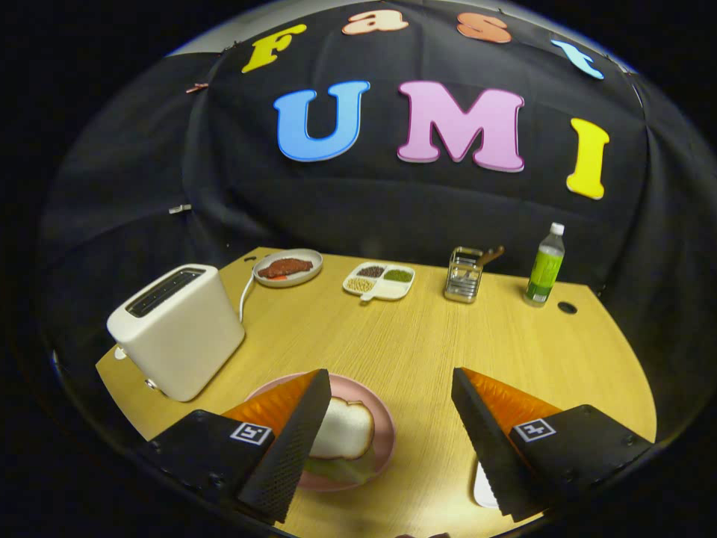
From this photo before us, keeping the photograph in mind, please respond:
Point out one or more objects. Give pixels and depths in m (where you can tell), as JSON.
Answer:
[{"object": "toaster", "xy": [177, 329]}, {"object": "green bottle", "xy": [546, 267], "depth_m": 0.394}, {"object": "pale green leaf", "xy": [346, 470]}, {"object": "metal rack", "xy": [463, 275], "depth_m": 0.475}, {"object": "bread slice", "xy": [346, 429], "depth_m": 0.209}, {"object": "pink plate", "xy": [388, 429], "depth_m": 0.218}]

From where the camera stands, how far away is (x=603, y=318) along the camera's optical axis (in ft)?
1.13

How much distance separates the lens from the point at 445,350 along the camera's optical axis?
35.7 cm

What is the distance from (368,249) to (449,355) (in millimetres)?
485

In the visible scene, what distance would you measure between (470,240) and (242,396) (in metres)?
0.68

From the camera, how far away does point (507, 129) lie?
0.45m

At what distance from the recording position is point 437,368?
32.3 cm

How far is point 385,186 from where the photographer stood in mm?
645

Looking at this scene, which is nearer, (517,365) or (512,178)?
(517,365)

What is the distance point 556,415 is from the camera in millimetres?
53

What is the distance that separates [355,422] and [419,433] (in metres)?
0.08

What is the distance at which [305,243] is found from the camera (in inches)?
32.41

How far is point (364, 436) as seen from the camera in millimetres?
203

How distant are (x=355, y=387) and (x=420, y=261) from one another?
0.53 meters

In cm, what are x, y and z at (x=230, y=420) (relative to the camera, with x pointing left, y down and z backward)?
(5.7, 6.9, -7.1)

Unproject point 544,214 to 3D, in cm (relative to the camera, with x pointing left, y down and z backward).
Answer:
(-51.2, -18.5, -52.6)

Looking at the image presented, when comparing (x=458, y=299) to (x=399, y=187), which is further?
(x=399, y=187)

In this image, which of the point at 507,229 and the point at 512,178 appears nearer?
the point at 512,178
